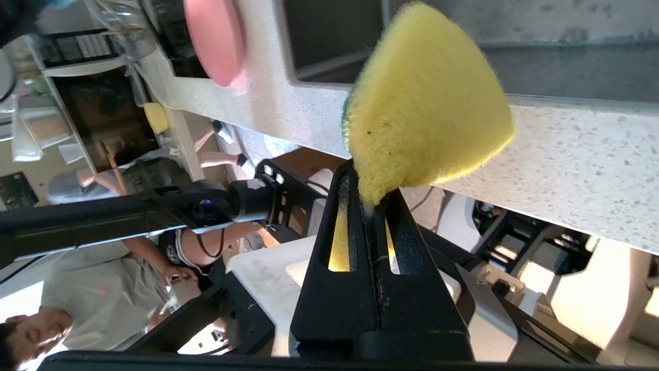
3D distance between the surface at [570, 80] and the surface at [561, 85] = 1.8 cm
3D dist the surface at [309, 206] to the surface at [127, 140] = 105.8 cm
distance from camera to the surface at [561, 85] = 27.5 cm
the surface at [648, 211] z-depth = 22.4 cm
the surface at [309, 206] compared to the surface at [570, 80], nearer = the surface at [570, 80]
